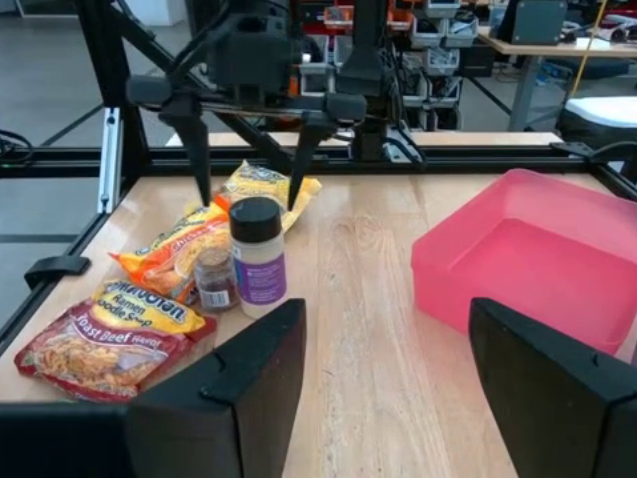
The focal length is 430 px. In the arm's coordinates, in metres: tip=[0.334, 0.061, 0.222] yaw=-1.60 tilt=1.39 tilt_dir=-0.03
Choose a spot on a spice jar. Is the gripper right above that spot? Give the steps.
Spice jar: pixel (258, 252)
Going straight down, the gripper lands: below the picture
Gap right in the picture ≈ -0.088 m
Gap up in the picture ≈ 0.227 m
Picture right, in the arm's axes = (cos(yaw), sin(yaw)) = (cos(-1.60), sin(-1.60)) = (-0.029, -1.000)
Picture up, in the arm's axes = (-sin(yaw), cos(yaw)) = (1.000, -0.029)
Move = gap right × picture right + gap up × picture up = -0.088 × (-0.029, -1.000) + 0.227 × (1.000, -0.029) = (0.230, 0.081) m
Goal = tip + move = (0.334, 0.061) + (0.230, 0.081) = (0.564, 0.142) m
Distance to move = √(0.230² + 0.081²) = 0.244 m
Lined up (within 0.02 m)? 0.244 ≥ 0.02, so no
